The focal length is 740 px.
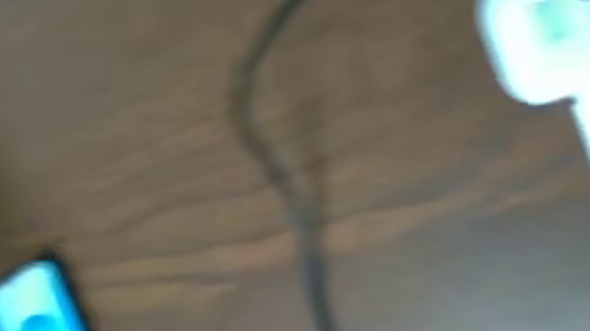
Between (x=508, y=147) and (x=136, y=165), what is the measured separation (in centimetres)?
21.4

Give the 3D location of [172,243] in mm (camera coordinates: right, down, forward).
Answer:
(-66, 43, 421)

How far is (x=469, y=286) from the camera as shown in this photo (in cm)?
33.0

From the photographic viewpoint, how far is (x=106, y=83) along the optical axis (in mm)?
434

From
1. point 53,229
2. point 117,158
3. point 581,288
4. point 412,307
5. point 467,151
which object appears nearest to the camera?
point 581,288

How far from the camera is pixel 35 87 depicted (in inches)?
18.30

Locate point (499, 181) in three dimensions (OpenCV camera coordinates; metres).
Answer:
(0.090, 0.007, 0.318)

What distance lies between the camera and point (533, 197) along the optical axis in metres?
0.310

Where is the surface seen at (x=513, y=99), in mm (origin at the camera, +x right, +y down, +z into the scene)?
(94, -28, 311)

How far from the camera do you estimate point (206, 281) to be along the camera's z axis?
0.411 meters

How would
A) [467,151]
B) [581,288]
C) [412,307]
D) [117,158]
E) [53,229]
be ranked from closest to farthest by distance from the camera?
[581,288]
[467,151]
[412,307]
[117,158]
[53,229]

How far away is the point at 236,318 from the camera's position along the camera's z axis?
1.322 ft

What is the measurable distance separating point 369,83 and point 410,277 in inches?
3.67

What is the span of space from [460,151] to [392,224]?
1.93 inches

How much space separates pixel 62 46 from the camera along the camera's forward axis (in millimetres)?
449

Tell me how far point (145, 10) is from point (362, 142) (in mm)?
147

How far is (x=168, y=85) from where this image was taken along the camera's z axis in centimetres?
41.1

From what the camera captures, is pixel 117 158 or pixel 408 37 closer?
pixel 408 37

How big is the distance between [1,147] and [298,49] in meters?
0.226

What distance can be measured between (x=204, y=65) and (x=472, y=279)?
177 millimetres

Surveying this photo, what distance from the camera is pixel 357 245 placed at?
35.9cm

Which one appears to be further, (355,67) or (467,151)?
(355,67)
